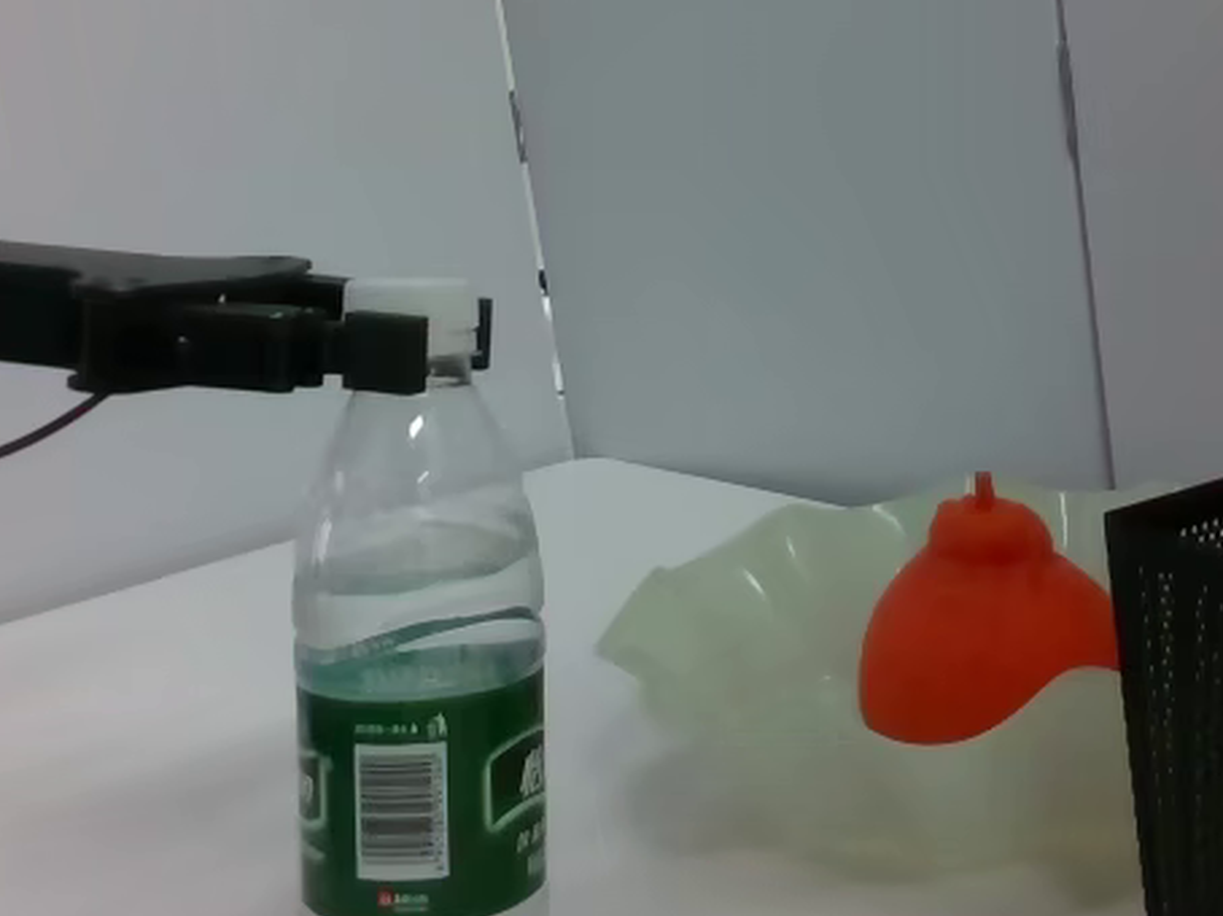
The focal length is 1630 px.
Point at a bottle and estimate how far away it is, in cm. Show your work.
Location: (418, 556)
Edge pixels: (294, 614), (539, 611)
Size in pixels = √((539 − 294)² + (614 − 611)²) = 245 px
Physical size ≈ 5.6 cm
Distance = focal length × physical size ÷ size in pixels = 1630 × 5.6 ÷ 245 = 37.3 cm
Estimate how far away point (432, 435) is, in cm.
37.6
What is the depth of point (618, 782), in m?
0.53
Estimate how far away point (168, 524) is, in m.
0.88
